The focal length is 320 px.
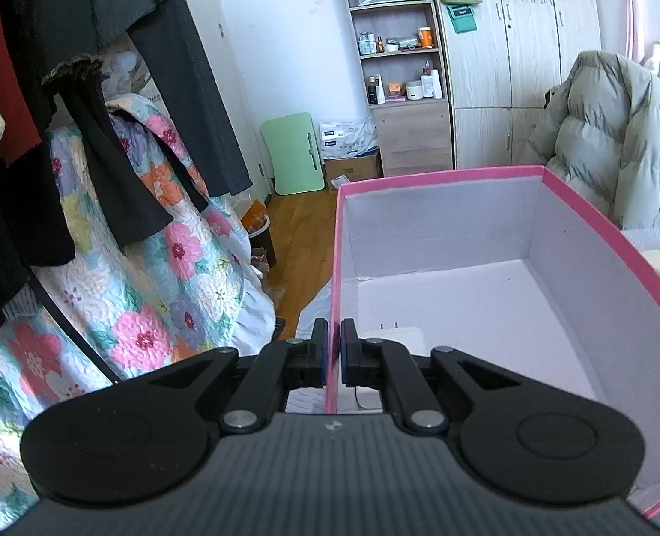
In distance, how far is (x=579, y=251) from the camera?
0.663 ft

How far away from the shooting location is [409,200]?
0.283 m

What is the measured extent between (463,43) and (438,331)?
1.798m

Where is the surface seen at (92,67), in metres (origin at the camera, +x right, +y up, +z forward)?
(-0.520, 0.428, 0.442)

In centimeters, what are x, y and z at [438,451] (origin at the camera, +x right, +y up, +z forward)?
(2.1, -3.6, 5.2)

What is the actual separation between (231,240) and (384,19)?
1.622 metres

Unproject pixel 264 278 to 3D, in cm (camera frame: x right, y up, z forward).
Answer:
(-32.4, -5.4, 155.0)

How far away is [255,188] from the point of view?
2.206 metres

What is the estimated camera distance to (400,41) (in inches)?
59.66

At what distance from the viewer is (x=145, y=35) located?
523mm

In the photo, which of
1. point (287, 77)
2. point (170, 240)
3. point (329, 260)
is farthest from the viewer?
point (287, 77)

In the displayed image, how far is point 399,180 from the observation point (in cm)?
27.3

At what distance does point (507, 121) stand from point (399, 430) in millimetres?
2054

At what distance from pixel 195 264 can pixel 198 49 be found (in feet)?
2.015

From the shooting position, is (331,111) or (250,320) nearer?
(250,320)

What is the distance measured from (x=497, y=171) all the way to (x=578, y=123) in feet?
2.876

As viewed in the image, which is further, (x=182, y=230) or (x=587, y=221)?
(x=182, y=230)

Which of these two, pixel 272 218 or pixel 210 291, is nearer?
pixel 210 291

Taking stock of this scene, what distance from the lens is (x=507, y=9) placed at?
44.02 inches

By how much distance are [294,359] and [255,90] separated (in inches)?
91.97

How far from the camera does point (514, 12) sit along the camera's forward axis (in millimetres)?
1115

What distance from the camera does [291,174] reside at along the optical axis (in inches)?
92.62

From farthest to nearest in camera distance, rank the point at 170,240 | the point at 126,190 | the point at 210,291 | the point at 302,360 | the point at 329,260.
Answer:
the point at 329,260 → the point at 210,291 → the point at 170,240 → the point at 126,190 → the point at 302,360
